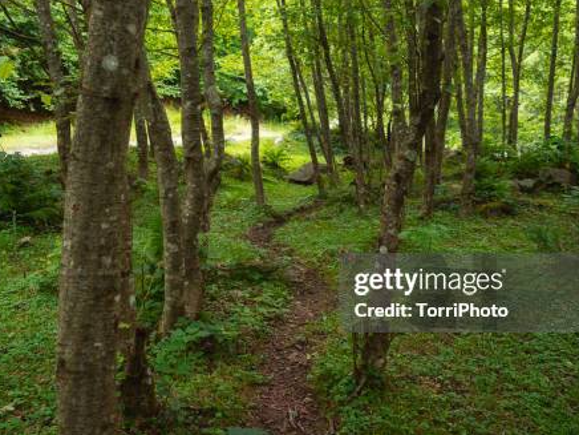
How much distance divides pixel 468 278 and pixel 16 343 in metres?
5.18

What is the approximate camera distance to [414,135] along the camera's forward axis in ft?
12.3

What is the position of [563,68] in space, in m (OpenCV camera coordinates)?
(10.37, -5.66, 19.02)

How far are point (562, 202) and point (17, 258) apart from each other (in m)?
10.7

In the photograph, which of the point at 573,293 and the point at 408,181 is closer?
the point at 408,181

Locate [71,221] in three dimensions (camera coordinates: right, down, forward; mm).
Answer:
(-947, 17, 2107)

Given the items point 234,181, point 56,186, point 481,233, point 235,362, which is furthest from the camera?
point 234,181

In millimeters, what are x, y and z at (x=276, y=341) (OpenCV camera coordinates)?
(-143, 1332, 5447)

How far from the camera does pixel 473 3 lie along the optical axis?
19.1 feet

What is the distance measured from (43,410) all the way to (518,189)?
437 inches

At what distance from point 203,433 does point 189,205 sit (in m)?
2.17

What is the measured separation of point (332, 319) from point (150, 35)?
980 cm

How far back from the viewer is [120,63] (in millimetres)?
2004

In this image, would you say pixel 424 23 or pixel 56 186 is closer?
pixel 424 23

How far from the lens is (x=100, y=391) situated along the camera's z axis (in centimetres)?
221

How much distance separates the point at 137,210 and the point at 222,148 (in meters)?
5.12

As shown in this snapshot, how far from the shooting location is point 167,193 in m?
4.67

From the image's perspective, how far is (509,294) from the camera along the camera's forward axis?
20.2 feet

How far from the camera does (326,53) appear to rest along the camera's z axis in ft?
34.4

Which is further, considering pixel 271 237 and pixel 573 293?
pixel 271 237

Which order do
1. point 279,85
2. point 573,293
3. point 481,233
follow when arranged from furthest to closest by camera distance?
1. point 279,85
2. point 481,233
3. point 573,293

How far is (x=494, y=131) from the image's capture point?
24940mm

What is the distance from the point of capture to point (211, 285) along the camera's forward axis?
21.5 feet
